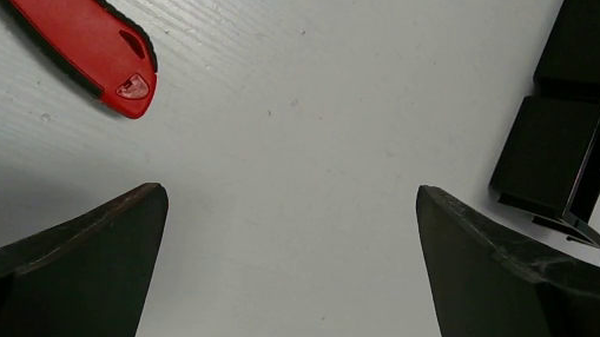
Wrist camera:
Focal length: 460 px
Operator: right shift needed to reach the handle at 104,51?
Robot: no
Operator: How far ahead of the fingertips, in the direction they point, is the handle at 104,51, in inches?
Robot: 3.3 in forward.
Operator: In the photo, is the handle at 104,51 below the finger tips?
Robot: No.
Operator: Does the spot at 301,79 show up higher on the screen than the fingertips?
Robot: Yes.
